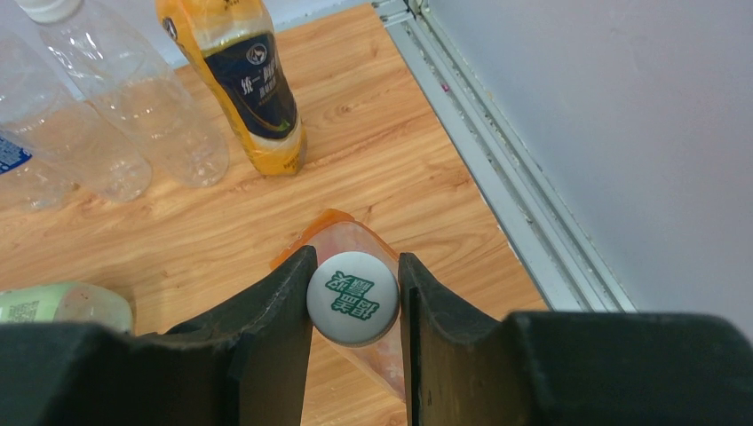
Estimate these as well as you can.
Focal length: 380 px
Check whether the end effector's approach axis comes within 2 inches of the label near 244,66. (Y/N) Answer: N
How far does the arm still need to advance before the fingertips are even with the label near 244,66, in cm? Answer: 16.0
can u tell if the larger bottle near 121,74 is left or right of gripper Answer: left
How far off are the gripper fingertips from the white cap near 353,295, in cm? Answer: 3.3
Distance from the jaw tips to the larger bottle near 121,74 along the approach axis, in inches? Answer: 6.1
